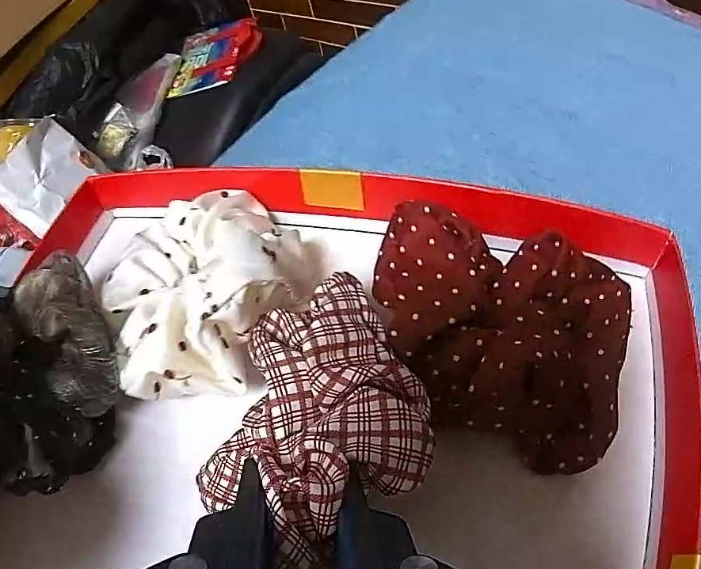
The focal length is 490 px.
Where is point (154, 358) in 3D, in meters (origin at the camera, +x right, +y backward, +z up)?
(-0.058, -0.135, -0.021)

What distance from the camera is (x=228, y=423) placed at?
157 millimetres

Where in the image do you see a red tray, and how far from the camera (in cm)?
(685, 309), 13.9 cm

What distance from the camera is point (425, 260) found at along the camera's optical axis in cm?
15.1

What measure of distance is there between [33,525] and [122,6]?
0.904 meters

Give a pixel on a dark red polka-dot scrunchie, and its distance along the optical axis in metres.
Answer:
(523,332), 0.127 metres

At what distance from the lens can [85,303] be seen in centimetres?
15.4

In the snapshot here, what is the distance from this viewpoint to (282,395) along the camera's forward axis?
11.9 centimetres

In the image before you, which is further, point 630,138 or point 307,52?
point 307,52

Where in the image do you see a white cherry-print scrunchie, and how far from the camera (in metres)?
[206, 293], 0.133 metres

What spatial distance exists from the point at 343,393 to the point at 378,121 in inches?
7.54

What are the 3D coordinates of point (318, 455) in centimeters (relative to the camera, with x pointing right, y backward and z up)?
(-0.7, -10.6, -3.9)

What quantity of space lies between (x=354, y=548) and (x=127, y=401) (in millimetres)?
120

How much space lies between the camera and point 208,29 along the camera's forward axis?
0.879 metres

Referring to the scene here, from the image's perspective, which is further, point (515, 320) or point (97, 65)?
point (97, 65)

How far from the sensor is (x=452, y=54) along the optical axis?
0.308m

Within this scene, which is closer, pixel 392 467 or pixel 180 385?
pixel 392 467

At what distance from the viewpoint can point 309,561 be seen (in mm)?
95

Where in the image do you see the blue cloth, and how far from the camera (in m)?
[578, 103], 0.262 m

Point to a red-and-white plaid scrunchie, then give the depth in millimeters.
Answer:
[340, 396], 119 millimeters

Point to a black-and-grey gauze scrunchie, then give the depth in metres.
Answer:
[40, 372], 0.127 metres

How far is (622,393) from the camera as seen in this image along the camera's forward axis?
14.8 cm

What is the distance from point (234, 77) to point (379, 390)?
795 millimetres
